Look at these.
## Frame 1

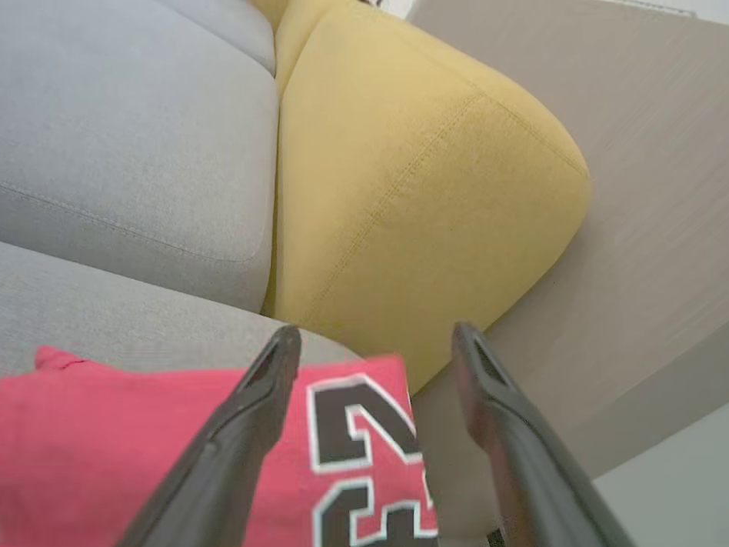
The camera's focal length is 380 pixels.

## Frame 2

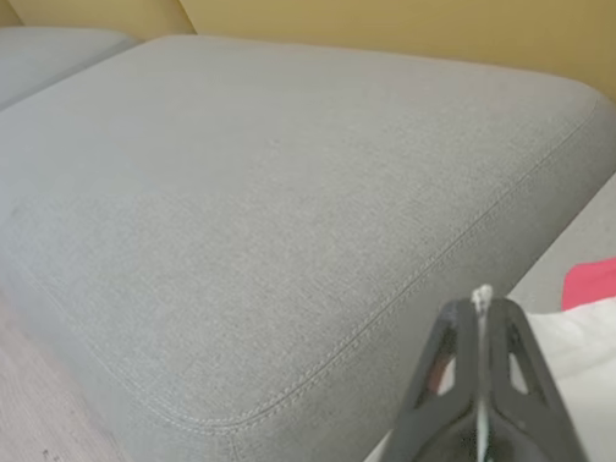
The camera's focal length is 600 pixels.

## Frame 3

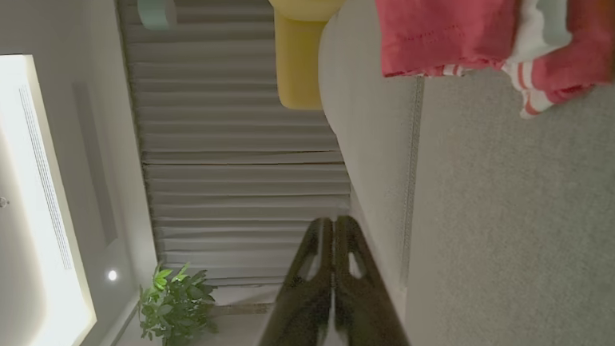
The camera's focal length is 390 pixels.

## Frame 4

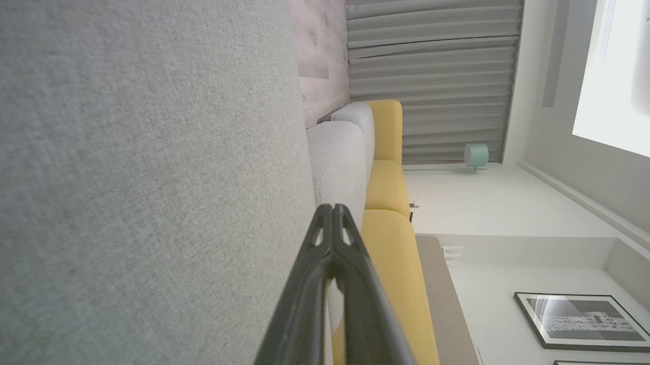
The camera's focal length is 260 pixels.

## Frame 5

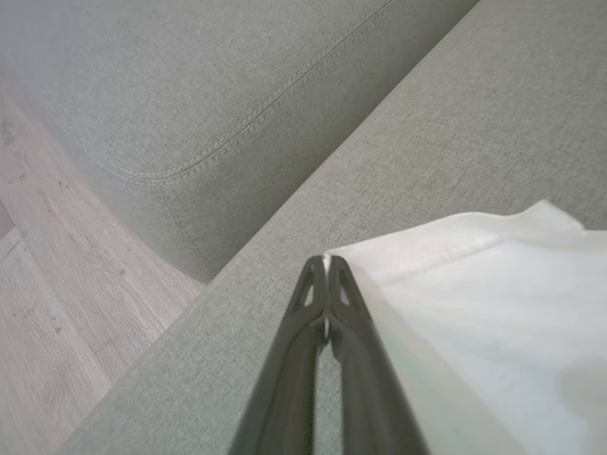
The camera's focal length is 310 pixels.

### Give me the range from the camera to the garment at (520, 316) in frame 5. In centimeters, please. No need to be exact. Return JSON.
{"value_cm": 12}

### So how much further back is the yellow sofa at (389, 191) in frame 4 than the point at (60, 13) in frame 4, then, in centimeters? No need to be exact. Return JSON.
{"value_cm": 187}

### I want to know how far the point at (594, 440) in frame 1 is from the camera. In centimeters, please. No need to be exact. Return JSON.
{"value_cm": 49}

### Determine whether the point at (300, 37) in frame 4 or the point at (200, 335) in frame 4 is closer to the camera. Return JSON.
{"value": "point at (200, 335) in frame 4"}

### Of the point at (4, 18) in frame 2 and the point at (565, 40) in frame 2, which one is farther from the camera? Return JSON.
{"value": "point at (4, 18) in frame 2"}

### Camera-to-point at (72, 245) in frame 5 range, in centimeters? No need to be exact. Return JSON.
{"value_cm": 68}

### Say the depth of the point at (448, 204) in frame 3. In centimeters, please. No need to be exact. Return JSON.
{"value_cm": 28}

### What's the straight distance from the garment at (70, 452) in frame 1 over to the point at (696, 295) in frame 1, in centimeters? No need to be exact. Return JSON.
{"value_cm": 55}

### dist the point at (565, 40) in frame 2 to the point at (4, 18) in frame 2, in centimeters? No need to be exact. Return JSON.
{"value_cm": 211}

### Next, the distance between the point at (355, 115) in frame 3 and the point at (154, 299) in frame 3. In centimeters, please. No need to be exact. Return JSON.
{"value_cm": 320}

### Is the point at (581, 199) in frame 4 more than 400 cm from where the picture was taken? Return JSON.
{"value": false}

